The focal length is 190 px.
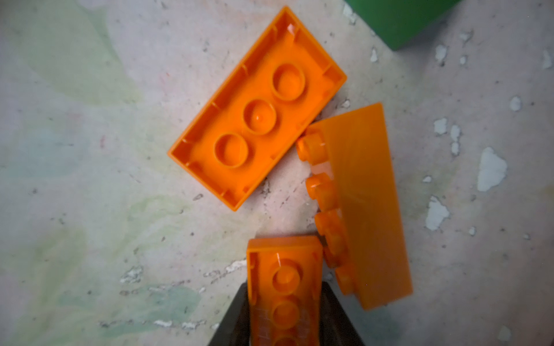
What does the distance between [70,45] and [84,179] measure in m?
0.05

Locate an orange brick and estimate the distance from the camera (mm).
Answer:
(285,270), 78 mm

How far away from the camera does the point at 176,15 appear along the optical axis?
0.246 ft

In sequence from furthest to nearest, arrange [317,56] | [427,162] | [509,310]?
[509,310], [427,162], [317,56]

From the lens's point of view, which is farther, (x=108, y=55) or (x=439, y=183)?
(x=439, y=183)

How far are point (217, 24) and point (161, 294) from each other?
4.47 inches

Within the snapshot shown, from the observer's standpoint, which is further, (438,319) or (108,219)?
(438,319)

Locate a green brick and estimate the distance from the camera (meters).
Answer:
(404, 24), 0.072 meters

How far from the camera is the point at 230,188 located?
8.0 centimetres

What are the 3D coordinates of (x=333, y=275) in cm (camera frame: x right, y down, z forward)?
(2.6, 4.5, 10.0)

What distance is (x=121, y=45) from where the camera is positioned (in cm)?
7.5

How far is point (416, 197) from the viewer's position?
9.8 centimetres

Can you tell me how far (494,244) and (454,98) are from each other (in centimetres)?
8.0

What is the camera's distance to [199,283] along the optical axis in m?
0.09

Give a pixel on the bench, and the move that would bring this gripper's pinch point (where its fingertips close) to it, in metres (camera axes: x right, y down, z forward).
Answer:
(89, 210), offset (-0.081, -0.039, -0.012)

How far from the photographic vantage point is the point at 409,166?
95 mm

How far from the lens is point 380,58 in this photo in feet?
0.28

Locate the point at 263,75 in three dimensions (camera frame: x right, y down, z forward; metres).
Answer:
(-0.007, -0.038, 0.075)

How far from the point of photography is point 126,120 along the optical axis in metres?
0.08

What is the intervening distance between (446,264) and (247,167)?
0.385 feet
